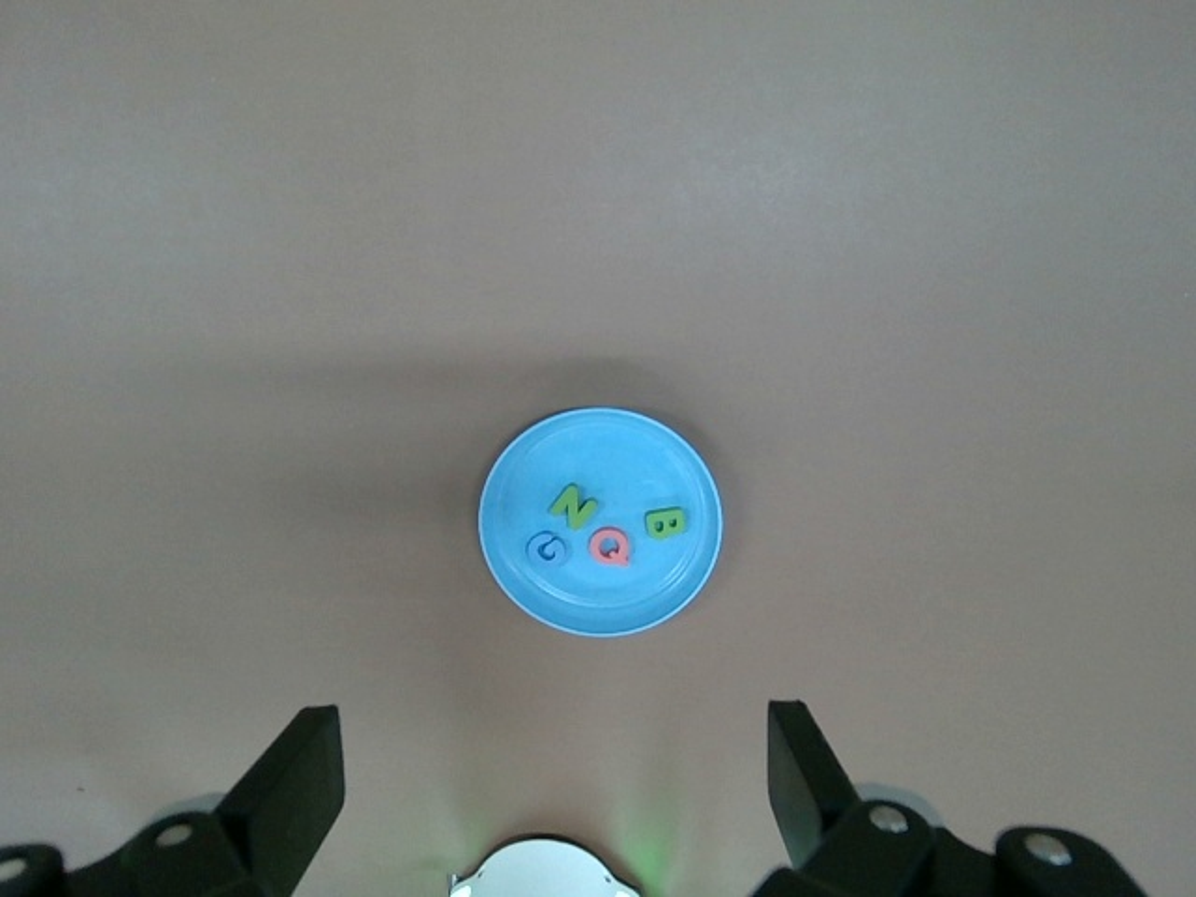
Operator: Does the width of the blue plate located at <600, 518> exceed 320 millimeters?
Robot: no
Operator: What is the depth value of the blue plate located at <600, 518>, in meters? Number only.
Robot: 0.605
